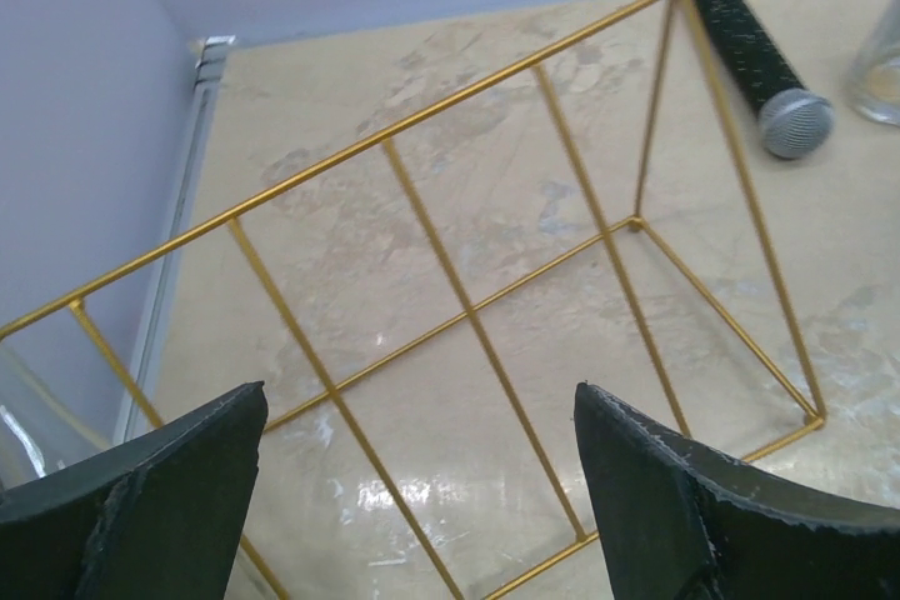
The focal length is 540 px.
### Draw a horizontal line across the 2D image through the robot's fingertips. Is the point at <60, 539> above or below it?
Below

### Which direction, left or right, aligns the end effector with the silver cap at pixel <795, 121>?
Right

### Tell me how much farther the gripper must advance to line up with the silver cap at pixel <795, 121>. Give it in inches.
~12.0 in

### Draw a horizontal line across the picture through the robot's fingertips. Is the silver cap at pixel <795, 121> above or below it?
Above

